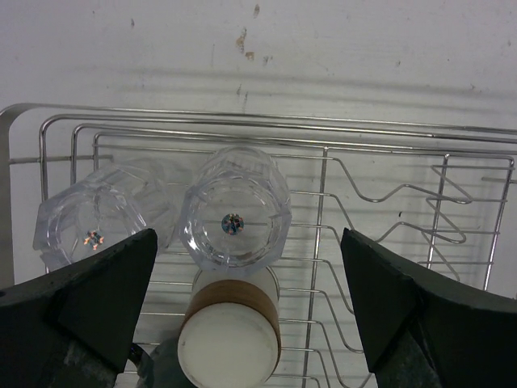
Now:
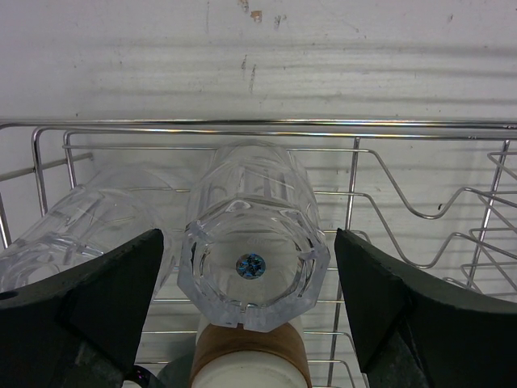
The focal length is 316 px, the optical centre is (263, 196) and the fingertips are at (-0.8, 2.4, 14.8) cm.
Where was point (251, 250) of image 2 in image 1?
[233, 211]
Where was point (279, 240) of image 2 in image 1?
[255, 204]
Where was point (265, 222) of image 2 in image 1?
[246, 190]
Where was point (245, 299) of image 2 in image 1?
[228, 252]
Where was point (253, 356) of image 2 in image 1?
[232, 306]
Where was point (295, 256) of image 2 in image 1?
[266, 217]
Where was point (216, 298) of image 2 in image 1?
[206, 250]
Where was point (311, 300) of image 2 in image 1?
[278, 252]
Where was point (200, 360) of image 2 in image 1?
[191, 310]
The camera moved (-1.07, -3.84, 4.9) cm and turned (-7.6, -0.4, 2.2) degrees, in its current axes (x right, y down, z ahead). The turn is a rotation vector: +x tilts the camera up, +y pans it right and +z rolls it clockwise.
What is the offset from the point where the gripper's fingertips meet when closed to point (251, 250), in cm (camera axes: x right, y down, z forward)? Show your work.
In image 1: (233, 211)
Lens distortion: small
Corrected for the turn = (233, 211) rotated by (7.6, 0.4, -2.2) degrees = (235, 170)
Shift in y = 170 − 250 = -80 px
Pixels from centre = 170 − 196 = -26 px
Depth = (focal length × move down − pixels from centre × move ahead) ÷ shift = (316 × (-3.84) − (-26) × 4.9) ÷ (-80) = (-1213.44 − (-127.4)) ÷ (-80) = -1086.04 ÷ (-80) = 13.6 cm
Right of the camera = (x − centre x) × depth ÷ focal length = (251 − 263) × 13.6 ÷ 316 = -0.5 cm
Down from the camera = (y − centre y) × depth ÷ focal length = (250 − 196) × 13.6 ÷ 316 = 2.3 cm
From the fingertips = (right, down, depth) − fingertips = (-0.5, 2.3, 13.6) − (-0.8, 2.4, 14.8) = (0.3, -0.1, -1.2) cm
If I closed now, would that point be between the fingertips? maybe
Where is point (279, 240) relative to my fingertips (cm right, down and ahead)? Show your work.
In image 1: (255, 204)
Lens distortion: small
Corrected for the turn = (255, 204) rotated by (7.6, 0.4, -2.2) degrees = (257, 162)
Shift in y = 162 − 240 = -78 px
Pixels from centre = 162 − 196 = -34 px
Depth = (focal length × move down − pixels from centre × move ahead) ÷ shift = (316 × (-3.84) − (-34) × 4.9) ÷ (-78) = (-1213.44 − (-166.6)) ÷ (-78) = -1046.84 ÷ (-78) = 13.4 cm
Right of the camera = (x − centre x) × depth ÷ focal length = (279 − 263) × 13.4 ÷ 316 = 0.7 cm
Down from the camera = (y − centre y) × depth ÷ focal length = (240 − 196) × 13.4 ÷ 316 = 1.9 cm
From the fingertips = (right, down, depth) − fingertips = (0.7, 1.9, 13.4) − (-0.8, 2.4, 14.8) = (1.5, -0.5, -1.4) cm
If I closed now, would that point be between the fingertips? maybe
